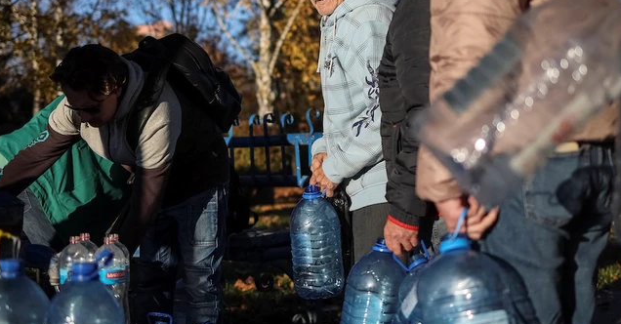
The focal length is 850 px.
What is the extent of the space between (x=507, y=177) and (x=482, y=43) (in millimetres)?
354

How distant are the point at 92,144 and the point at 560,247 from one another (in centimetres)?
248

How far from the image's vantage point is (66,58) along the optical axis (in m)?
3.59

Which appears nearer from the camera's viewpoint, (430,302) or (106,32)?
(430,302)

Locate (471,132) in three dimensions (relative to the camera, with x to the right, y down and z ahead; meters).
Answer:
(0.37, -0.07, 1.92)

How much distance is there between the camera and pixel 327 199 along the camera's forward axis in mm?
4285

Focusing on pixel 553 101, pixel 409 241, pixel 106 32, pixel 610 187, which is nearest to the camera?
pixel 553 101

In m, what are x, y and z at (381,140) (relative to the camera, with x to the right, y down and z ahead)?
(0.30, -0.09, 3.60)

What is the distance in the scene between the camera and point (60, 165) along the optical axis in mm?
4472

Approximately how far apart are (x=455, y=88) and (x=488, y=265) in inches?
22.6

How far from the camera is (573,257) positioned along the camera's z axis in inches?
94.1

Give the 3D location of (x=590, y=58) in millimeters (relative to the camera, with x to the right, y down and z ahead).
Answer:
(611, -227, 1838)

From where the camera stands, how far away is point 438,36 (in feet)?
7.31

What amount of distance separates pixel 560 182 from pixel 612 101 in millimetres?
247

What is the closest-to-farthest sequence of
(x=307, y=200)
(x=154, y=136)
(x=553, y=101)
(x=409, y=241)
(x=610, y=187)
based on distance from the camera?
(x=553, y=101)
(x=610, y=187)
(x=409, y=241)
(x=154, y=136)
(x=307, y=200)

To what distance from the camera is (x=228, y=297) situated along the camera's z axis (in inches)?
269

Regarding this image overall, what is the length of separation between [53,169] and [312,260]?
1478 mm

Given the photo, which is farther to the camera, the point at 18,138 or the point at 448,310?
the point at 18,138

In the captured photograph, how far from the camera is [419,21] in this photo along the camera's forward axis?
2.97m

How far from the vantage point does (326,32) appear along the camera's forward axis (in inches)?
163

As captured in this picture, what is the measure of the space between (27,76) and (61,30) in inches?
46.5

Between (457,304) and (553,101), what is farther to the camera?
(457,304)

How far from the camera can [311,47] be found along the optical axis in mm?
20933
